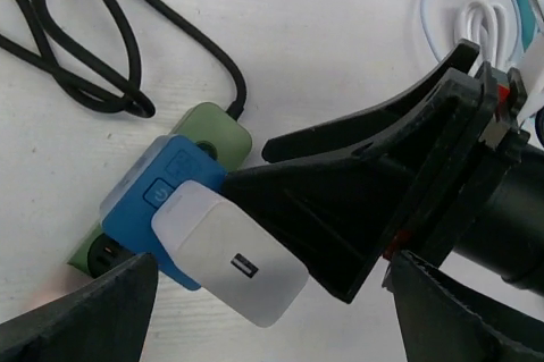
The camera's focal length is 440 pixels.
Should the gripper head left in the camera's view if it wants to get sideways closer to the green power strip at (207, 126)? Yes.
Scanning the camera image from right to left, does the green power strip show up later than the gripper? Yes.
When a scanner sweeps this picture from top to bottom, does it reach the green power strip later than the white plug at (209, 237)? No.
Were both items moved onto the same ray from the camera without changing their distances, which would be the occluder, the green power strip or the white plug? The white plug.
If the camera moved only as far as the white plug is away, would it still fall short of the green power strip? Yes.
